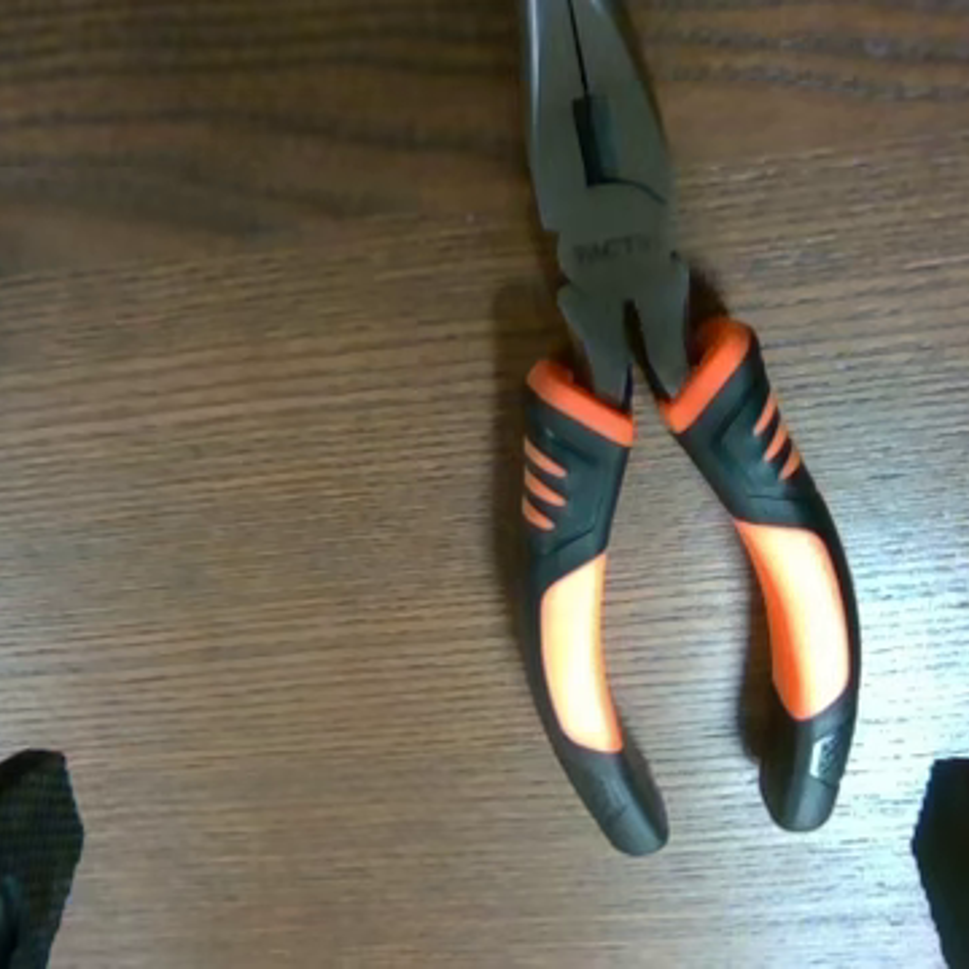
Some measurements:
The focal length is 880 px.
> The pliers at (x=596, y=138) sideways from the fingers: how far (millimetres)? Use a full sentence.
In the left-right direction, the pliers at (x=596, y=138) is displaced from the claw by 13 mm to the right.
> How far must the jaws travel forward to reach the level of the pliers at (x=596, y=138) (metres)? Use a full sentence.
In the pointing direction, the distance still to close between the jaws and the pliers at (x=596, y=138) is 0.053 m.
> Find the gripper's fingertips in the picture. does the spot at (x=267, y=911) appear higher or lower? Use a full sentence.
In the picture, the spot at (x=267, y=911) appears lower than the gripper's fingertips.
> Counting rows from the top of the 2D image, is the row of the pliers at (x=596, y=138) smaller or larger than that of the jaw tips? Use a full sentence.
The row number is smaller for the pliers at (x=596, y=138).
